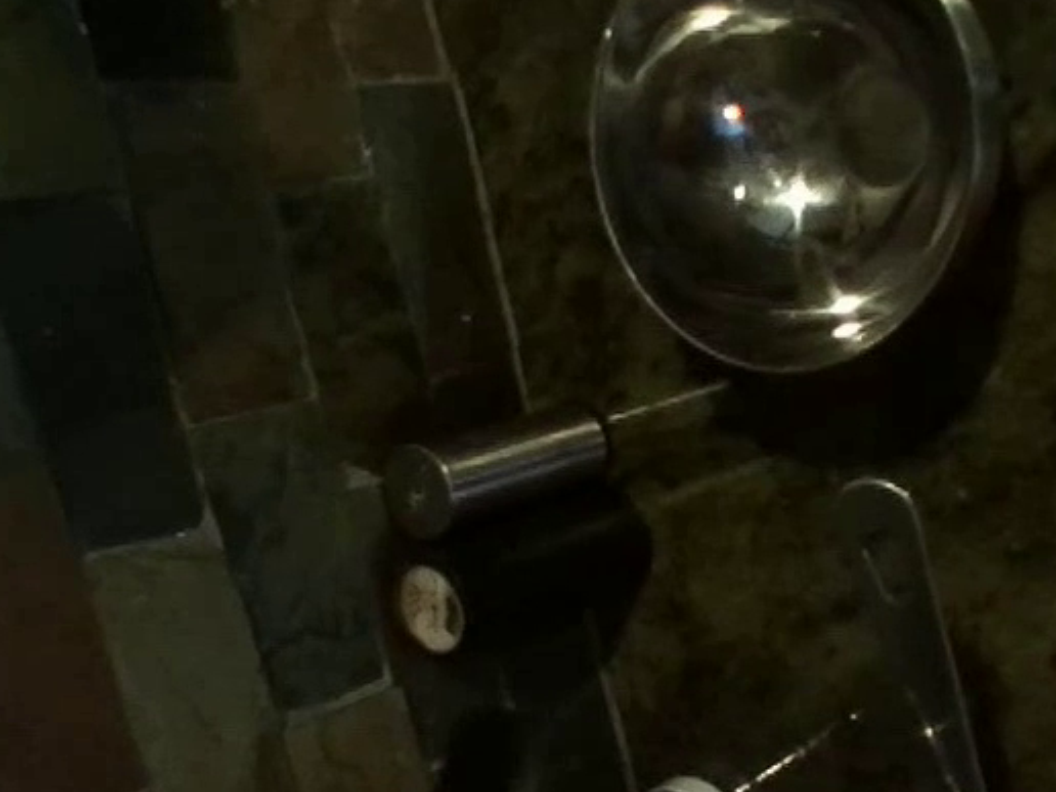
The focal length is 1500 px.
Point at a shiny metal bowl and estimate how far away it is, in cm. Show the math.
Location: (799, 119)
Edges: (620, 1), (951, 262)
Apparent span = √((951 - 620)² + (262 - 1)²) = 422 px
True span ≈ 11.3 cm
Depth = focal length · true span / apparent span = 1500 · 11.3 / 422 = 40.2 cm
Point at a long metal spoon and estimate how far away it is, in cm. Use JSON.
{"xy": [881, 522], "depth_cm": 36.6}
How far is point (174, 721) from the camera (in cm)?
43.8
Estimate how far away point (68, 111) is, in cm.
42.4
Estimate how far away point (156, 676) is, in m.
0.435
